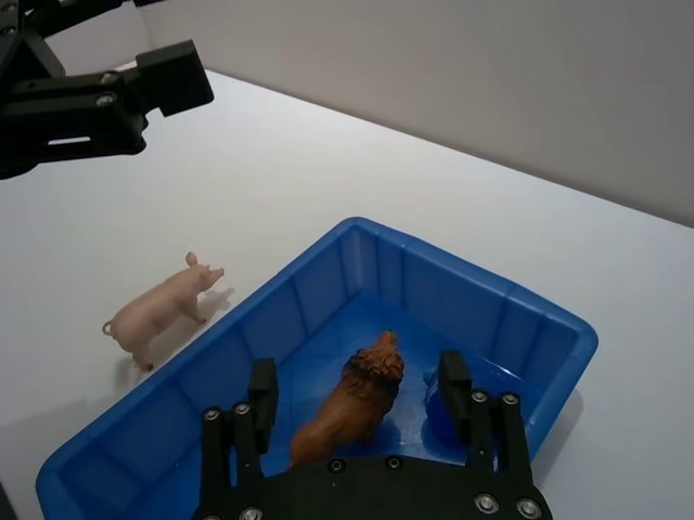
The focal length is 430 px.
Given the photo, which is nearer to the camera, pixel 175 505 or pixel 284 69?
pixel 175 505

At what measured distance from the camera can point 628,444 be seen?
9.97 inches

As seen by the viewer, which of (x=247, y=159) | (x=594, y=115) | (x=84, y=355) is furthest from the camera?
(x=247, y=159)

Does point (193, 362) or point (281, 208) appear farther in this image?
point (281, 208)

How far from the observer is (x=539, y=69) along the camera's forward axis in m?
0.39

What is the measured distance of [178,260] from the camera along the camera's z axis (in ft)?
1.36

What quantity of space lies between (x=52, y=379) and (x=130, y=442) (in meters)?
0.15

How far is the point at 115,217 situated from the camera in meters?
0.47

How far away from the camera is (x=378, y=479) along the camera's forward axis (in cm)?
10.8

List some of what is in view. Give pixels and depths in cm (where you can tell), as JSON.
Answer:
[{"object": "box", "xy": [305, 309], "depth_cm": 30.6}, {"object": "brown doll", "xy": [352, 404], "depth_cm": 23.1}, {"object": "rounded blue doll", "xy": [436, 400]}]

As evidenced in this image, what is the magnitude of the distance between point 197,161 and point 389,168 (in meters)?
0.24

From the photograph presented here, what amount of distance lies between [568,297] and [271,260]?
0.839 ft

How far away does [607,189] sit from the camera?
16.27 inches

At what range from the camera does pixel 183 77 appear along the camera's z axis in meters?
0.13

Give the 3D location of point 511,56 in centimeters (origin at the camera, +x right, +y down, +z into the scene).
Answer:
(15.8, -19.5, 40.4)

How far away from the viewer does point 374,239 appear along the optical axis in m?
0.30

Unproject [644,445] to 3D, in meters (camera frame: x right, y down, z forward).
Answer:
(0.178, 0.111, 0.252)

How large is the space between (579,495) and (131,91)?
0.29 m
